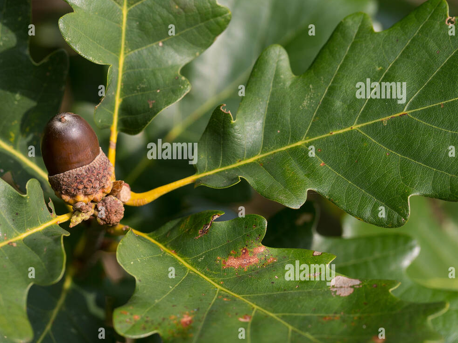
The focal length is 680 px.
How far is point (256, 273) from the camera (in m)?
0.172
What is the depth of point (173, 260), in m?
0.178
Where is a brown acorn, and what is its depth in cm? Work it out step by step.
Location: (75, 160)
Edges: (57, 115), (95, 201)
Apparent size = √((95 − 57)² + (201 − 115)²) = 94 px
Actual size ≈ 2.5 cm
Distance = focal length × actual size ÷ apparent size = 680 × 2.5 ÷ 94 = 18.1 cm
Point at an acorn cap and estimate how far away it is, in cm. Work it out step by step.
Location: (85, 181)
Edges: (54, 192), (113, 171)
Apparent size = √((113 − 54)² + (192 − 171)²) = 63 px
Actual size ≈ 1.7 cm
Distance = focal length × actual size ÷ apparent size = 680 × 1.7 ÷ 63 = 18.3 cm
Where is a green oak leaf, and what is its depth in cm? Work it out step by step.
Location: (254, 296)
Edges: (121, 264), (436, 337)
Apparent size = √((436 − 121)² + (337 − 264)²) = 323 px
Actual size ≈ 7.9 cm
Distance = focal length × actual size ÷ apparent size = 680 × 7.9 ÷ 323 = 16.6 cm
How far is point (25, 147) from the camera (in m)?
0.213
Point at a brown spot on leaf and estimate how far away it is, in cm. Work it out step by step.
Location: (246, 259)
Edges: (222, 264), (275, 257)
Apparent size = √((275 − 222)² + (264 − 257)²) = 53 px
Actual size ≈ 1.4 cm
Distance = focal length × actual size ÷ apparent size = 680 × 1.4 ÷ 53 = 18.0 cm
